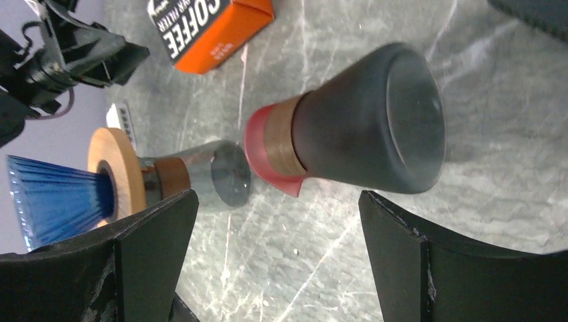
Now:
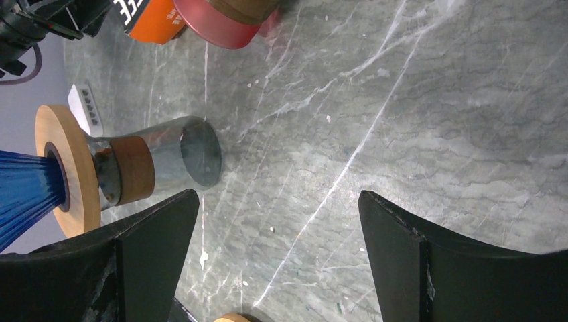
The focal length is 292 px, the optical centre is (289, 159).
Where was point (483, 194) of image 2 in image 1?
[505, 230]
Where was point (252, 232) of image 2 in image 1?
[275, 253]
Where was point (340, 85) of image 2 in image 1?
hidden
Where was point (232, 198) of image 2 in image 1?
[258, 220]
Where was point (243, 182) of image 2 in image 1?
[270, 204]
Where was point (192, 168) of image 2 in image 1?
[221, 189]
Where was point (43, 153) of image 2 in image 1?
[95, 170]
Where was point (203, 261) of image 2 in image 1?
[225, 279]
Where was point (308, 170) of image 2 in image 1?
[335, 198]
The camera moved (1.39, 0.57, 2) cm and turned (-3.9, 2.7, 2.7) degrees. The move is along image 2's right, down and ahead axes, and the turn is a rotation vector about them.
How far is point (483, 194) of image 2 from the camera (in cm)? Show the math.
Match in image 1: (505, 230)
Lens distortion: small
With the camera's turn undone = (505, 230) rotated by (3.9, -2.7, -2.7) degrees = (484, 198)
Shift in y = 198 - 194 = 4 px, too small to triangulate
Depth ~ 17.4 cm
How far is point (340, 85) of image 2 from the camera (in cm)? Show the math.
Match in image 1: hidden, so can't triangulate
Depth ~ 22.0 cm
